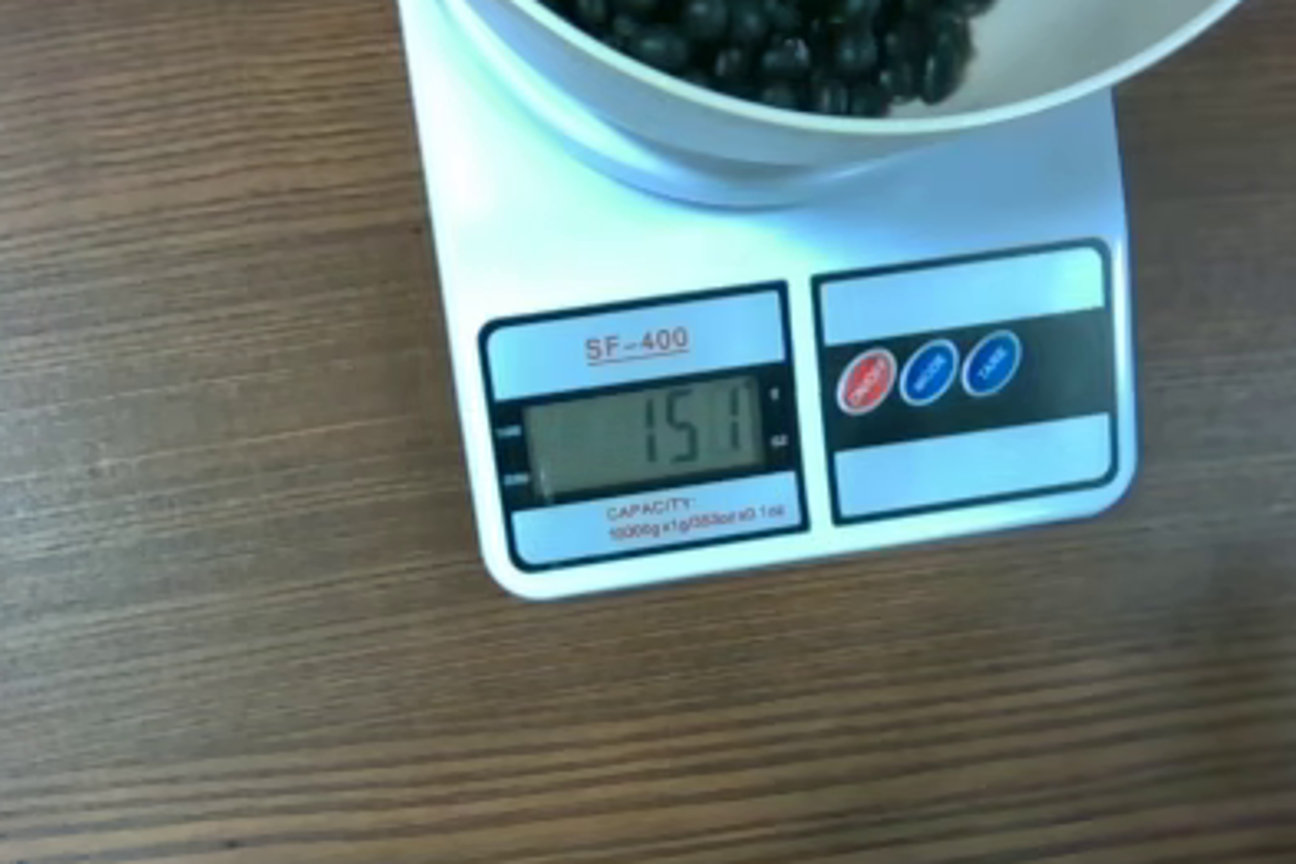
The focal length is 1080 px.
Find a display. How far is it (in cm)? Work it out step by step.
Pixel: (641, 436)
Edges: (527, 455), (759, 418)
Apparent size = √((759 - 527)² + (455 - 418)²) = 235 px
True size ≈ 5.2 cm
Depth = focal length · true size / apparent size = 1080 · 5.2 / 235 = 23.9 cm
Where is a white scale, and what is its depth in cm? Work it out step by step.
Pixel: (809, 377)
Edges: (445, 289), (1123, 189)
Apparent size = √((1123 - 445)² + (289 - 189)²) = 685 px
True size ≈ 15.1 cm
Depth = focal length · true size / apparent size = 1080 · 15.1 / 685 = 23.8 cm
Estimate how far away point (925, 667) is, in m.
0.263
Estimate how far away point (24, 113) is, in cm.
24.3
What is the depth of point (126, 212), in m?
0.246
